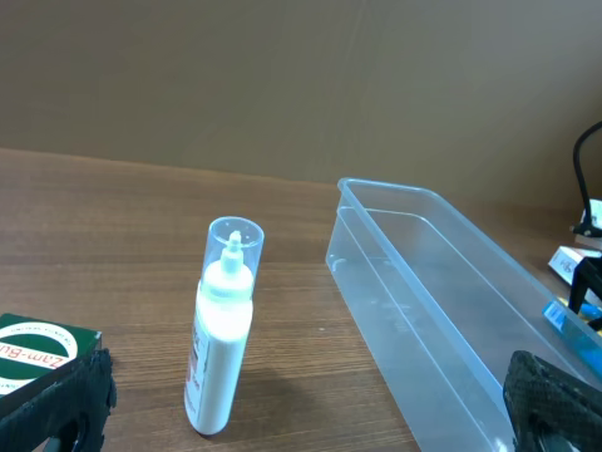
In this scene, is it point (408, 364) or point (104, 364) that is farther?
point (408, 364)

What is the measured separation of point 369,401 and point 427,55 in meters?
0.51

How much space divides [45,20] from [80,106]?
0.10 metres

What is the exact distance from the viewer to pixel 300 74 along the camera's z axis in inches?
22.58

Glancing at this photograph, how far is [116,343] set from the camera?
12.12 inches

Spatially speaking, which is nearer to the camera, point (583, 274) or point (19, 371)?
point (19, 371)

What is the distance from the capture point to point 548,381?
77mm

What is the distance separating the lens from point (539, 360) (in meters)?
0.08

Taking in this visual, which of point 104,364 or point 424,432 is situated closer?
point 104,364

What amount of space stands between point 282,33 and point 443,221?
0.32 metres

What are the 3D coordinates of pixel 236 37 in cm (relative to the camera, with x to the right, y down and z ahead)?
(-8.3, -24.3, 52.5)

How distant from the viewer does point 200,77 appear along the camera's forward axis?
1.774 ft

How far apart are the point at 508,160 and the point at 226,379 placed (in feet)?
2.36

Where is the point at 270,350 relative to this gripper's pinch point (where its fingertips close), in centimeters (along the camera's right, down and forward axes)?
(-2.7, 6.9, 24.2)

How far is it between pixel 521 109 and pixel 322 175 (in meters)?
0.37

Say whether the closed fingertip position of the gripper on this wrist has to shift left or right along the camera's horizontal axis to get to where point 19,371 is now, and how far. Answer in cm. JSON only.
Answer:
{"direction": "left", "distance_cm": 16.9}

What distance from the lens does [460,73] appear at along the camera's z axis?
0.64 metres

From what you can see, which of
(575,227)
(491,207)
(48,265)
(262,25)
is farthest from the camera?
(491,207)

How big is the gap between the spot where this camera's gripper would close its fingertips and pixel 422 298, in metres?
0.21

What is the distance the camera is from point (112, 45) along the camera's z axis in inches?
19.52

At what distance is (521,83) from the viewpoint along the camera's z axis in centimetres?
67.6

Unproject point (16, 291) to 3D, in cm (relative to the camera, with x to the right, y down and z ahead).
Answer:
(-22.7, 5.3, 32.8)

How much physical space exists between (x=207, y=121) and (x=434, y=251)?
1.158ft

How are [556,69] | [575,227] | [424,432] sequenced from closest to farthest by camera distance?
[424,432], [575,227], [556,69]

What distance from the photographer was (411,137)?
67.9 centimetres

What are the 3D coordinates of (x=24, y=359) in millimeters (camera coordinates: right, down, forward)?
(-168, 81, 250)

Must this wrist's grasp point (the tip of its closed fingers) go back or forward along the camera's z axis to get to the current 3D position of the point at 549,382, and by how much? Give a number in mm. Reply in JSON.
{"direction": "back", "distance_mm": 18}
